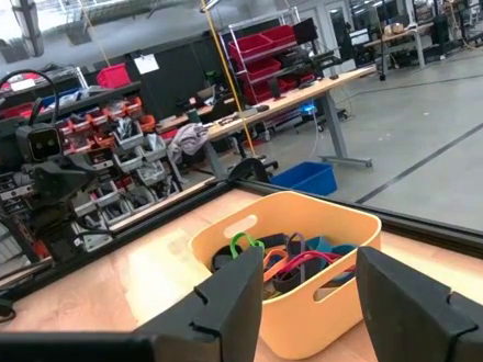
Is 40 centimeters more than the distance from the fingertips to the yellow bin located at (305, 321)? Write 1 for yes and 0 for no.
1
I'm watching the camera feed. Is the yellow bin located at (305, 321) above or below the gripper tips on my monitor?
below
